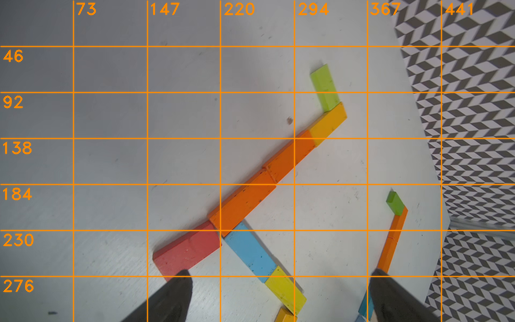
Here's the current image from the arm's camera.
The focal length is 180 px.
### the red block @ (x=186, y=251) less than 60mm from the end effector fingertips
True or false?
false

